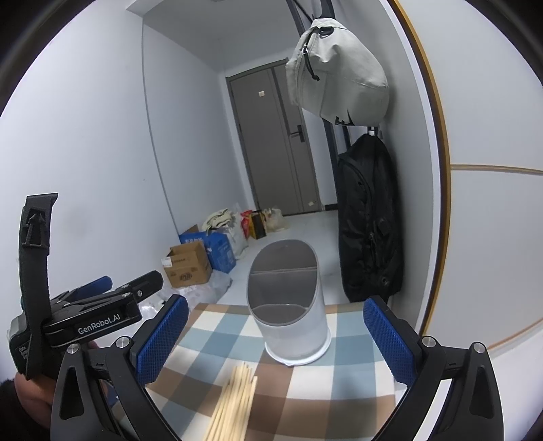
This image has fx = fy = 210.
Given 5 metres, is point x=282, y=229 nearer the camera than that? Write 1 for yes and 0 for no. 1
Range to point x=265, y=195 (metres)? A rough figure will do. 2.73
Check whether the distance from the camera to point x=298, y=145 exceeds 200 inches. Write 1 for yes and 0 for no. 0
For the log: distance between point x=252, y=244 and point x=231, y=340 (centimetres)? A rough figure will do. 166
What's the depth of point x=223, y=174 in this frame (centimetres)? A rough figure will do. 218
